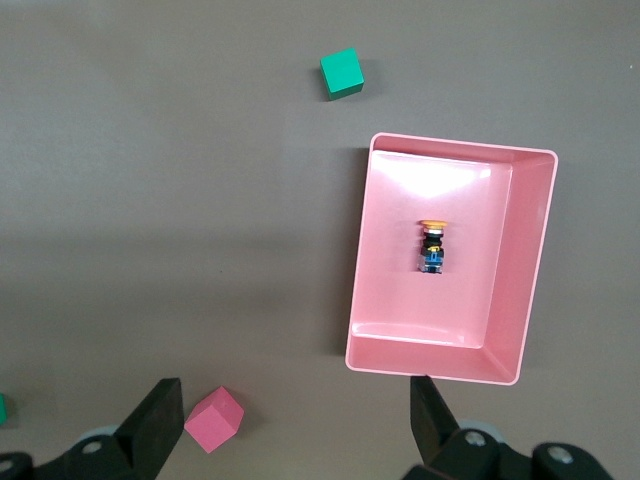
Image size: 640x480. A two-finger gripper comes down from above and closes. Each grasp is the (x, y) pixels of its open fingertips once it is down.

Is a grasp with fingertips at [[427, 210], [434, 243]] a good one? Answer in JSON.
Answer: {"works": false, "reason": "finger_hits_object"}

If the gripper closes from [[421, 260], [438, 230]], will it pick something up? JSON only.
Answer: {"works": false, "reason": "too_narrow"}

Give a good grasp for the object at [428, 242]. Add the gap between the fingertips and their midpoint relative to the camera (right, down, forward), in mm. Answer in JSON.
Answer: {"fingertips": [[413, 244], [446, 246]], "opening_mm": 52, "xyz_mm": [166, 6, 599]}

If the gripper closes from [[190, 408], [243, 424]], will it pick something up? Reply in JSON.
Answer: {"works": true}

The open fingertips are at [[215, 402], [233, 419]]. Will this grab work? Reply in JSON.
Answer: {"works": false, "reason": "too_narrow"}

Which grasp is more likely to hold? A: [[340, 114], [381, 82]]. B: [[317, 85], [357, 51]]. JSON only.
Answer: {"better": "B", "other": "slips"}

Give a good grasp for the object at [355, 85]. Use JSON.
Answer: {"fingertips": [[318, 84], [364, 69]]}

